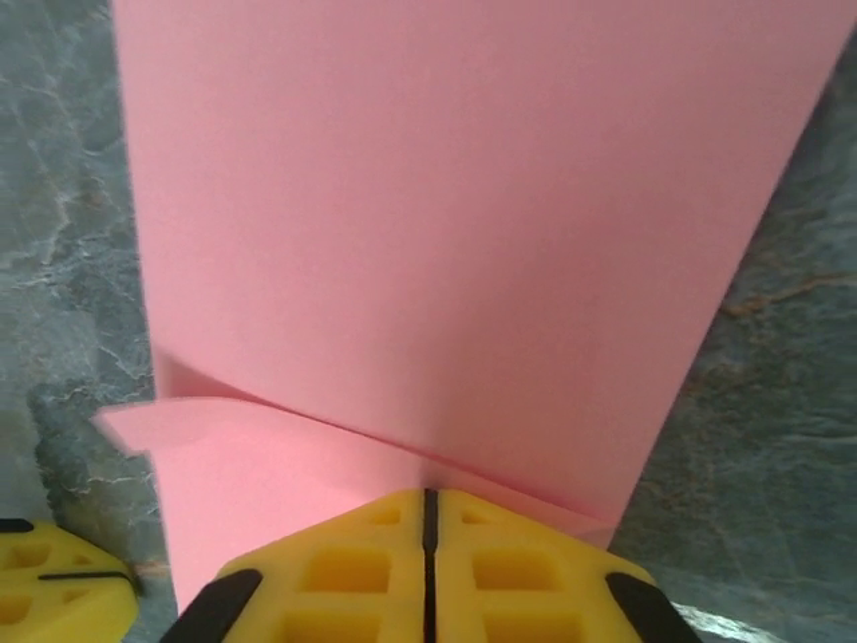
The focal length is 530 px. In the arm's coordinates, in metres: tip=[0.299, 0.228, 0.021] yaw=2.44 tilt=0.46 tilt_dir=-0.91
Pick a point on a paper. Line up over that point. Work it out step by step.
Paper: at (248, 474)
Spot straight below the gripper: (442, 505)
Gap right in the image: about -0.047 m
Gap up in the image: about -0.007 m (as if seen from straight overhead; perspective puts the point's pixel above the landing spot)
Image right, in the arm's axes = (cos(yaw), sin(yaw)) = (cos(2.44), sin(2.44)) = (-0.764, 0.645)
Image up, in the arm's axes = (-sin(yaw), cos(yaw)) = (-0.645, -0.764)
Move = gap right * image right + gap up * image up = -0.047 * (-0.764, 0.645) + (-0.007) * (-0.645, -0.764) = (0.040, -0.025) m
New position = tip + move = (0.299, 0.228) + (0.040, -0.025) = (0.339, 0.203) m
Distance to move = sqrt(0.040^2 + (-0.025)^2) = 0.047 m
Lined up before the move (within 0.02 m)? 0.047 >= 0.02, so no
